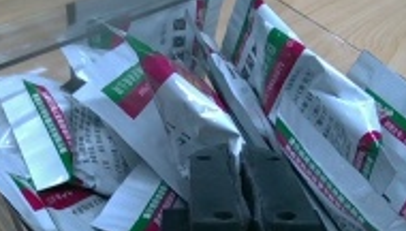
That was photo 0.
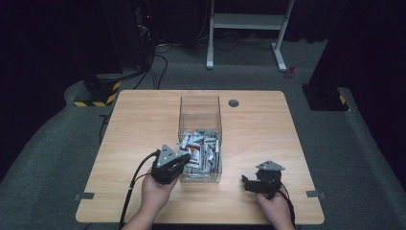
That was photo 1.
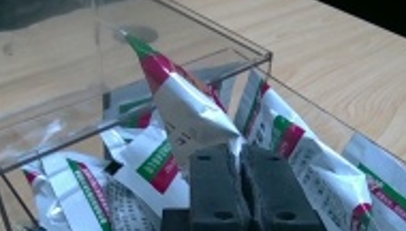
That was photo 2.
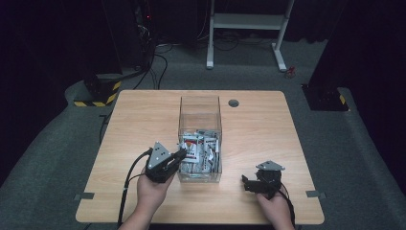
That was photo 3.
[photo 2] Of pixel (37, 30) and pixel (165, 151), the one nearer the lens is pixel (165, 151).
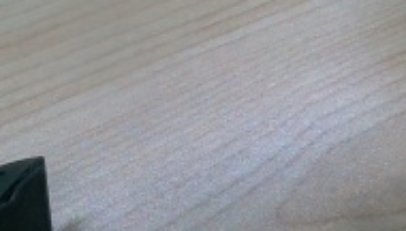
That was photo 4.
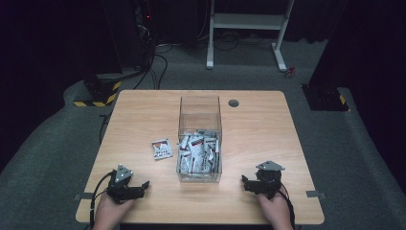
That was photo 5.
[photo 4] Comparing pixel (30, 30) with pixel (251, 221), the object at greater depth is pixel (30, 30).
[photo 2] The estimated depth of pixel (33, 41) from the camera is 35 cm.
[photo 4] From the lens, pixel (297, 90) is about 12 cm away.
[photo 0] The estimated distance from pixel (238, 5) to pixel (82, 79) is 10 cm.
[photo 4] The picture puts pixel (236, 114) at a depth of 12 cm.
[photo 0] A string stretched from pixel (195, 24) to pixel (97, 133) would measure 9 cm.
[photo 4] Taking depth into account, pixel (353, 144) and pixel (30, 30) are 9 cm apart.
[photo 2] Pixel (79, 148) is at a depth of 22 cm.
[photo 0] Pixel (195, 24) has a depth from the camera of 24 cm.
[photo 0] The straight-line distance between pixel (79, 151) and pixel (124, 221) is 5 cm.
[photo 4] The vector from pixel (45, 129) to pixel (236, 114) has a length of 5 cm.
